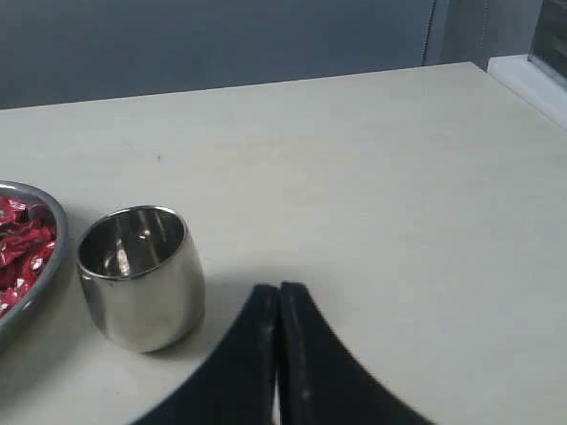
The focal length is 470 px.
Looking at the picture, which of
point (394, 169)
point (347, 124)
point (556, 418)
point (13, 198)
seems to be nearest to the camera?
point (556, 418)

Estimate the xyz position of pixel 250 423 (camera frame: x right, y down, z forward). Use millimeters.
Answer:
(-4, 27, 63)

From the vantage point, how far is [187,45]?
0.827 m

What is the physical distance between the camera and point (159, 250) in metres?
0.326

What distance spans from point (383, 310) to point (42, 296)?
23.8cm

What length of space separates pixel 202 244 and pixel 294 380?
1.064 feet

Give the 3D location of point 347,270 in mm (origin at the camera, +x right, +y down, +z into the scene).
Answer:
(49, 44, 363)

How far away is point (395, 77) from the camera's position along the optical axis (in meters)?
0.661

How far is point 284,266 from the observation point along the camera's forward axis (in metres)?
0.368

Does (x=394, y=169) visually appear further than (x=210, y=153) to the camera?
No

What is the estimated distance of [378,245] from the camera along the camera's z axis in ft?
1.261

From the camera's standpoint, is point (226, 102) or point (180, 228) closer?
point (180, 228)

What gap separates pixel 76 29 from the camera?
77.0 cm

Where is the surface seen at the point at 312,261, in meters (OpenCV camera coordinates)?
(0.023, 0.038, 0.372)

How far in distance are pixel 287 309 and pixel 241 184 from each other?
0.365 m

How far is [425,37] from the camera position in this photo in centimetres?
93.4

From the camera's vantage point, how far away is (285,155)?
1.645 ft

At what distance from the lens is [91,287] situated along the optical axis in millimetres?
277

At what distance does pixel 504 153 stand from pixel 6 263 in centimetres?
46.4

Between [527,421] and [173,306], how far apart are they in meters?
0.210

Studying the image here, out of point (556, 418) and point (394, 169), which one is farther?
point (394, 169)

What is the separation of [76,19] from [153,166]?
0.426m

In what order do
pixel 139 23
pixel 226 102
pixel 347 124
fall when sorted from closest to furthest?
1. pixel 347 124
2. pixel 226 102
3. pixel 139 23
